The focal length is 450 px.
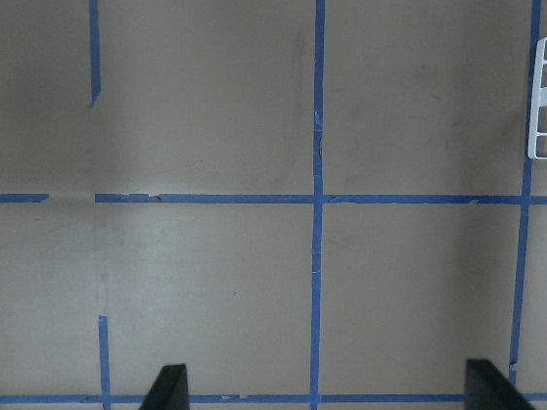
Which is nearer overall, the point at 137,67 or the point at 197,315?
the point at 137,67

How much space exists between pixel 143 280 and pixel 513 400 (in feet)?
1.51

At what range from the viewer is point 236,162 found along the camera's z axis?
507mm

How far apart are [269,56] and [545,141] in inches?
12.69

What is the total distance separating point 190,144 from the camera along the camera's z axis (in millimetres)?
505

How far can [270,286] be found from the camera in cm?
52.4

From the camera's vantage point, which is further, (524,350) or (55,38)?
(524,350)

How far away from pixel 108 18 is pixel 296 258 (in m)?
0.33

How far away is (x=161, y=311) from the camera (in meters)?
0.53

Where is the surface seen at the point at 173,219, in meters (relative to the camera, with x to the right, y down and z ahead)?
(-0.112, 0.017, 0.515)

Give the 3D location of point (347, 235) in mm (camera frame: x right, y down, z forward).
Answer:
(85, 35, 516)

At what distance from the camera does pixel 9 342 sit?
533mm

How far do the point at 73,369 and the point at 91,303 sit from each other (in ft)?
0.27

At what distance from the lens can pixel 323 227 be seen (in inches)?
20.28

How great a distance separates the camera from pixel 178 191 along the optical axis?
20.14 inches

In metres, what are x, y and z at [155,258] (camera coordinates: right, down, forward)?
(-0.134, 0.061, 0.521)

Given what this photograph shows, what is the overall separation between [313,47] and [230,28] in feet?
0.30

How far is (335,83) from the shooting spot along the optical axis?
0.49m

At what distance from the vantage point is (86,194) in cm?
51.3

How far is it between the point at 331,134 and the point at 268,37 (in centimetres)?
12.4
